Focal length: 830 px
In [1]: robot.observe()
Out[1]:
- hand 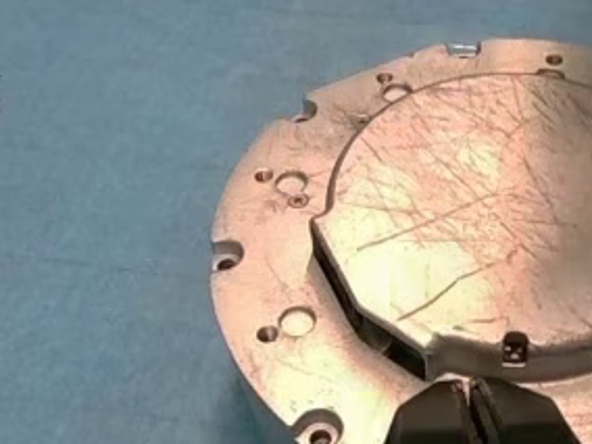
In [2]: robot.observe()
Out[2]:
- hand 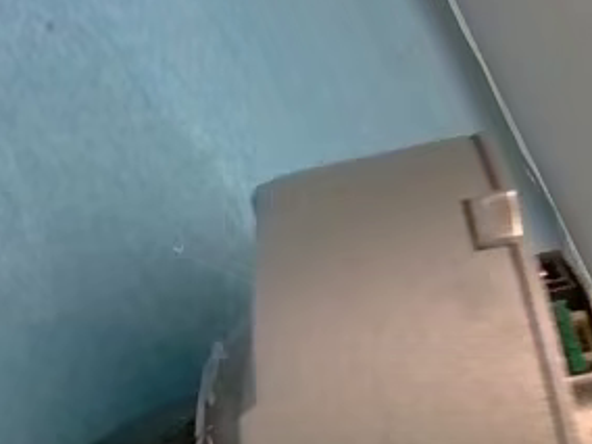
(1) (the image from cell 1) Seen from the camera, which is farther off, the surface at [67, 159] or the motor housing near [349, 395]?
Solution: The surface at [67, 159]
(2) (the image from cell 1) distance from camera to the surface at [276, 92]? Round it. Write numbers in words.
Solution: Nine inches
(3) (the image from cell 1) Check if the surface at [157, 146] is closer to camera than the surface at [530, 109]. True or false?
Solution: False
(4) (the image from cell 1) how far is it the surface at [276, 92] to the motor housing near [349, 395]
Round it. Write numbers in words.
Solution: Five inches
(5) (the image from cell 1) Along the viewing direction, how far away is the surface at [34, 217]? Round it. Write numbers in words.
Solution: Eight inches
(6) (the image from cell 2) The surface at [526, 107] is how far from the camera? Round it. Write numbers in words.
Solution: Twenty-one inches
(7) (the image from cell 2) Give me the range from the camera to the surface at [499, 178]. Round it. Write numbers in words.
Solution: Four inches
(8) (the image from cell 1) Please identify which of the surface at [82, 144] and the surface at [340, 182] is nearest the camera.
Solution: The surface at [340, 182]
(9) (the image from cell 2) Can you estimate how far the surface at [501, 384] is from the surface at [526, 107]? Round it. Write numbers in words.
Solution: Nineteen inches
